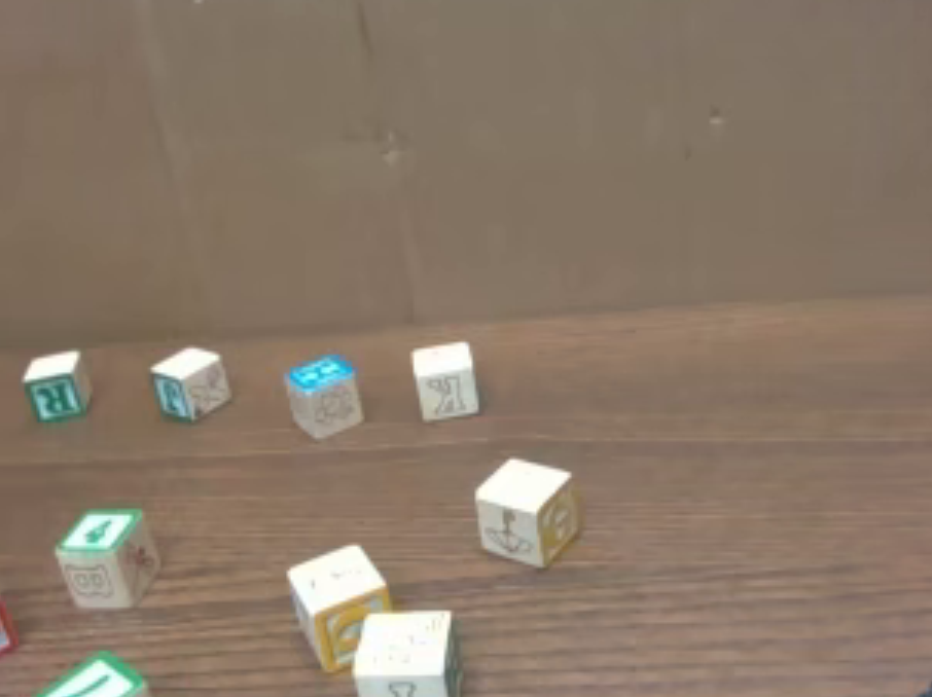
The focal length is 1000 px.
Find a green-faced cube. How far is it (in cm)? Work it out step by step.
Position in the image: (106, 556)
Endpoints: (57, 558), (158, 558)
Apparent size = 158 − 57 = 101 px
Physical size ≈ 4.2 cm
Distance from the camera = focal length × physical size / apparent size = 1000 × 4.2 / 101 = 41.6 cm
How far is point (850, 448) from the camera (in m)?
0.452
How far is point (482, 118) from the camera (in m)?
0.596
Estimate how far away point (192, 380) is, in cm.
57.2
